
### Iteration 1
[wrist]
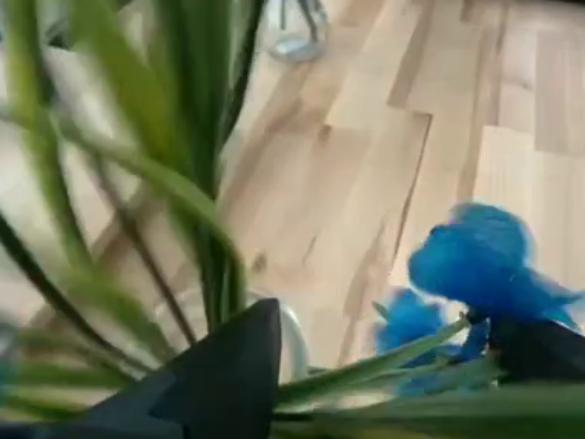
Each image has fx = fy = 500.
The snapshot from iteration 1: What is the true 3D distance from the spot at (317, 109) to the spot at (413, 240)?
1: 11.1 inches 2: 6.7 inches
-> 2: 6.7 inches

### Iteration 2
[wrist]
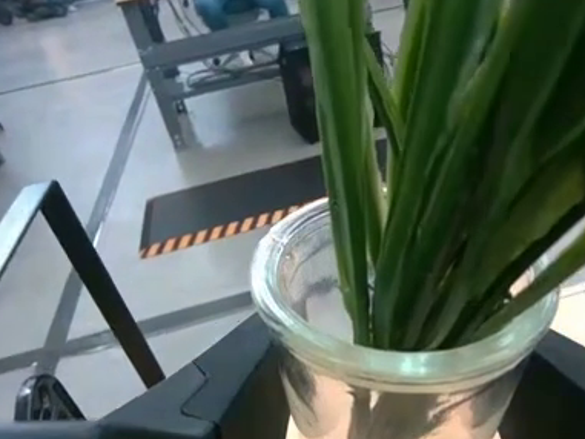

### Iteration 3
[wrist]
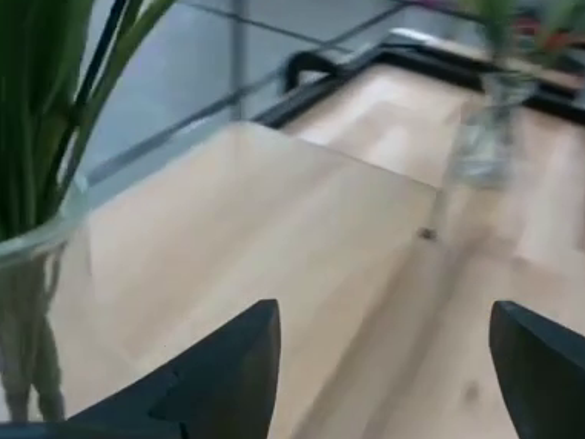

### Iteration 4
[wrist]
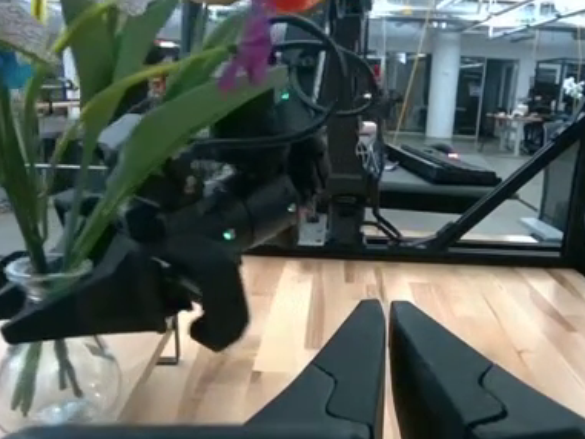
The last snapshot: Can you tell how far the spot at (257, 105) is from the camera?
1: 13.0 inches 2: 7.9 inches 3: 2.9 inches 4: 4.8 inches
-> 1: 13.0 inches
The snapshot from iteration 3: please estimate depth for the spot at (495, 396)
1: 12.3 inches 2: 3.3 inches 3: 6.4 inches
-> 1: 12.3 inches
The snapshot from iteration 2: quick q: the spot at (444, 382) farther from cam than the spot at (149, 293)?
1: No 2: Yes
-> 1: No
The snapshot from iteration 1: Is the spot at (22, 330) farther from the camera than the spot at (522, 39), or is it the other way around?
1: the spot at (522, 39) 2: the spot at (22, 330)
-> 1: the spot at (522, 39)
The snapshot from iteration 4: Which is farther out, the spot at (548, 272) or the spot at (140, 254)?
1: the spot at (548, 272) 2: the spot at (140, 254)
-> 1: the spot at (548, 272)
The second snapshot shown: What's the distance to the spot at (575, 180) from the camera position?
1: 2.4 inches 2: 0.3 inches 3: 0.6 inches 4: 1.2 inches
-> 1: 2.4 inches
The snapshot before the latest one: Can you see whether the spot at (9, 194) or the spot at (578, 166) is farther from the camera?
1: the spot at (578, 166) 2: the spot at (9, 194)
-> 1: the spot at (578, 166)
